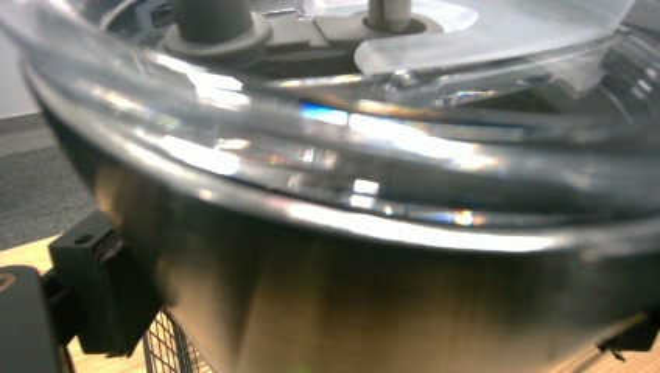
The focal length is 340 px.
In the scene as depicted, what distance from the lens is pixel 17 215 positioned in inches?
44.27

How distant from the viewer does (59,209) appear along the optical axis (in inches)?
45.24

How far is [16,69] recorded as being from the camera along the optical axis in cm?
132.0

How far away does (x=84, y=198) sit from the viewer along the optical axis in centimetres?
118.5

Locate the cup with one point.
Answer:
(374, 286)
